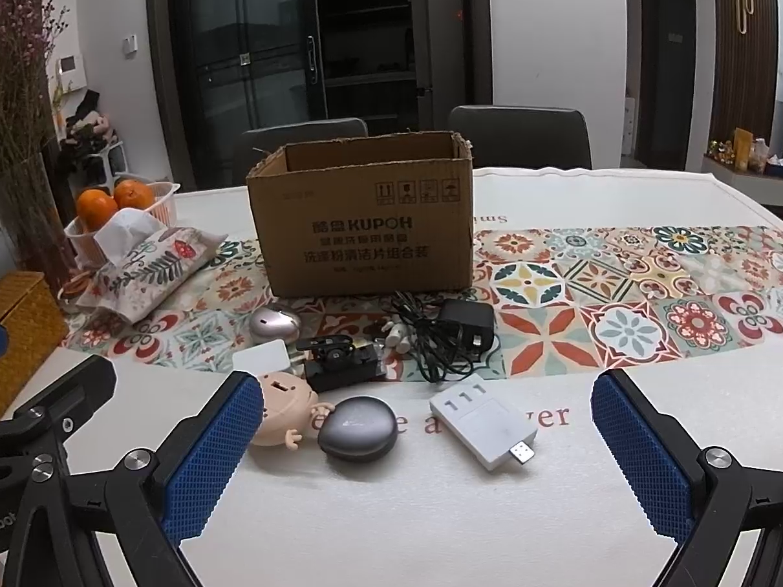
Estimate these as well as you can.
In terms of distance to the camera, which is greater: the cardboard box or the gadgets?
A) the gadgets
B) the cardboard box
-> B
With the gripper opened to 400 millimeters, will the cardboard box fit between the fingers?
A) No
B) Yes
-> B
